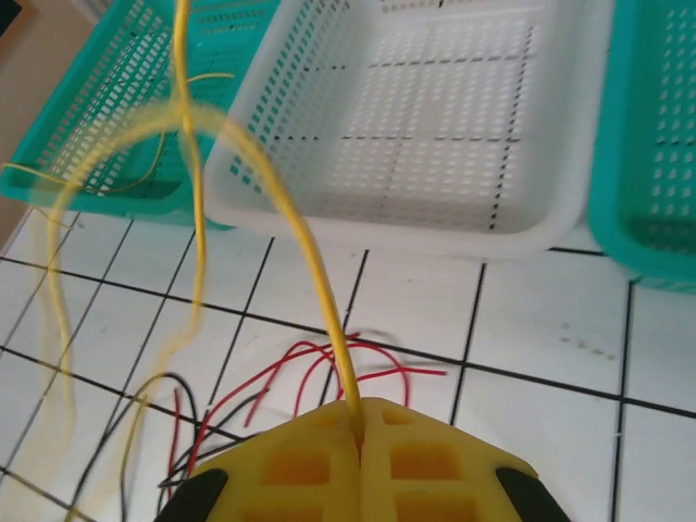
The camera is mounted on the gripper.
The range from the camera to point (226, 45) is 57.9 centimetres.
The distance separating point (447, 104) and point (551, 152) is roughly 11.5 centimetres.
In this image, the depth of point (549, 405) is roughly 28.3 centimetres.
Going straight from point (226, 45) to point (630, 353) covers 58.3 centimetres.
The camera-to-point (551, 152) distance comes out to 34.4 centimetres.
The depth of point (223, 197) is 32.7 centimetres.
